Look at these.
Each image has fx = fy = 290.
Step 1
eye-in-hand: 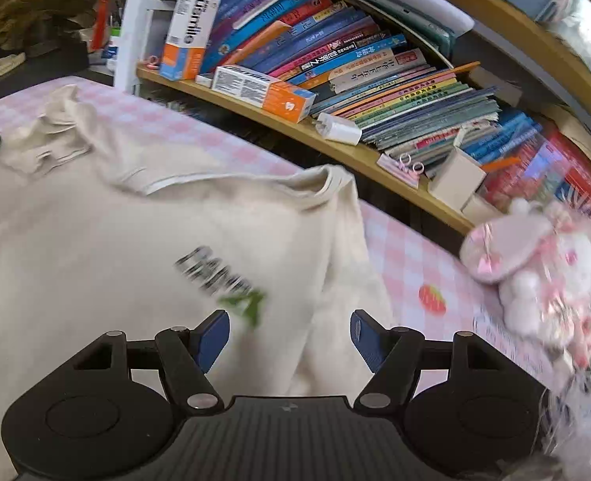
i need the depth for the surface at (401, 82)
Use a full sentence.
From the lens, the surface at (401, 82) is about 35 cm away.
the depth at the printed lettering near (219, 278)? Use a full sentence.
From the lens, the printed lettering near (219, 278) is about 20 cm away.
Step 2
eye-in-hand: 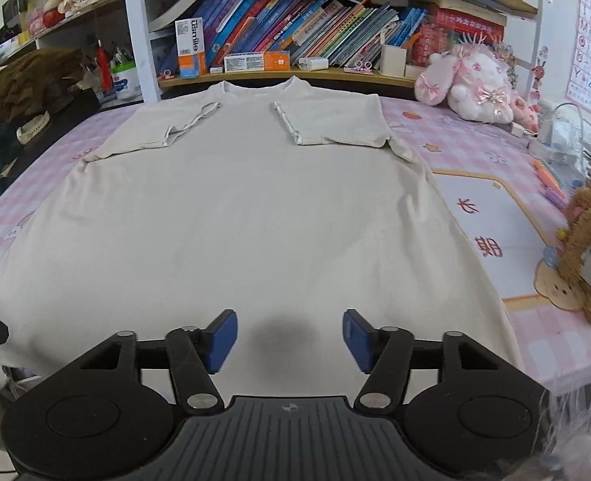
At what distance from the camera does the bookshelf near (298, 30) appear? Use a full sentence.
The bookshelf near (298, 30) has a depth from the camera of 54 cm.
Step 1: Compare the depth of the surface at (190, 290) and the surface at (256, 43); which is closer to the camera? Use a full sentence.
Comparing how far the surface at (190, 290) and the surface at (256, 43) are from the camera, the nearer is the surface at (190, 290).
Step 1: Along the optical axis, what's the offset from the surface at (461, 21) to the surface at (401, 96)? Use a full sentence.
Seen from the camera, the surface at (401, 96) lies further off than the surface at (461, 21) by about 15 cm.
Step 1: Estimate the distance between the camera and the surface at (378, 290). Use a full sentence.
The surface at (378, 290) lies at roughly 25 cm from the camera.
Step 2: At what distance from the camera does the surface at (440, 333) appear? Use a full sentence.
The surface at (440, 333) has a depth from the camera of 17 cm.
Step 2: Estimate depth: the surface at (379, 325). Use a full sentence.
The surface at (379, 325) appears at a camera distance of 18 cm.
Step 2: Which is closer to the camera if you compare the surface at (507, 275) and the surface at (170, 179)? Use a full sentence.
Between the surface at (507, 275) and the surface at (170, 179), the one that comes first in depth is the surface at (507, 275).
